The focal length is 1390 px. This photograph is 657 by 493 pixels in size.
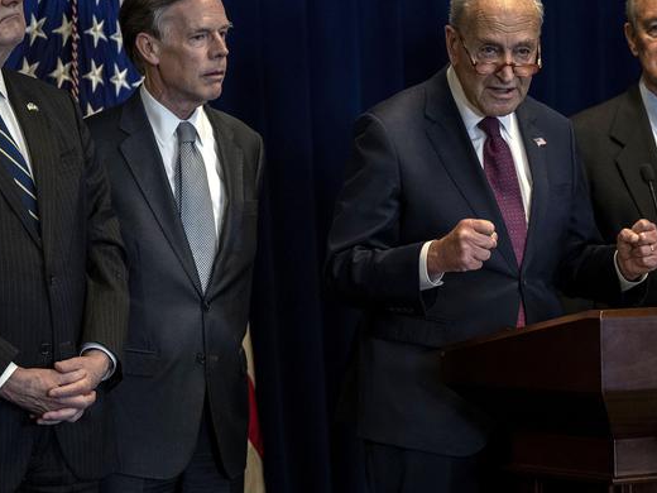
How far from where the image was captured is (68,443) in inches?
117

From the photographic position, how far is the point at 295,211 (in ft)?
14.1

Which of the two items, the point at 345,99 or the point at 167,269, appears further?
the point at 345,99

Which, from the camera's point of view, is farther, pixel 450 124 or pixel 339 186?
pixel 339 186

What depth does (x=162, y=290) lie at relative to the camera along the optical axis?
3241mm

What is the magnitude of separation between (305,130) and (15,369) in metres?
1.67

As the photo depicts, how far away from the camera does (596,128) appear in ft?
12.5

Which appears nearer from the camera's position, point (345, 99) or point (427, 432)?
point (427, 432)

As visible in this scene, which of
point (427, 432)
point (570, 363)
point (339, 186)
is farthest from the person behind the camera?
point (339, 186)

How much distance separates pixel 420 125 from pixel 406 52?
1.30 m

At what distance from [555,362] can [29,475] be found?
1.17 metres

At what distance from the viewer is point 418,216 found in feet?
10.5

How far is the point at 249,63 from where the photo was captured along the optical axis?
14.0ft

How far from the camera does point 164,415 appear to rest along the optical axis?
3.19m

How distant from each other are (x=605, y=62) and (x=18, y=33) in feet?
7.79

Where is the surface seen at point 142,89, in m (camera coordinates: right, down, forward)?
(-0.47, -0.40, 3.49)

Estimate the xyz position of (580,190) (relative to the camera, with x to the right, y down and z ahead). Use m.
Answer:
(0.62, -0.14, 3.41)

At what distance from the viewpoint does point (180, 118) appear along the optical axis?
3.44 metres

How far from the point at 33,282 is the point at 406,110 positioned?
3.14 ft

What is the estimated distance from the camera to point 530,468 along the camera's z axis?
111 inches

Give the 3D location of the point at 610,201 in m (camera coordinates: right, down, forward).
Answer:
(0.76, -0.12, 3.70)

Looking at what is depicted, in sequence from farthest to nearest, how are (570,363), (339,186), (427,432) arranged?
(339,186), (427,432), (570,363)

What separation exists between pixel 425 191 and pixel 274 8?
1.34 metres
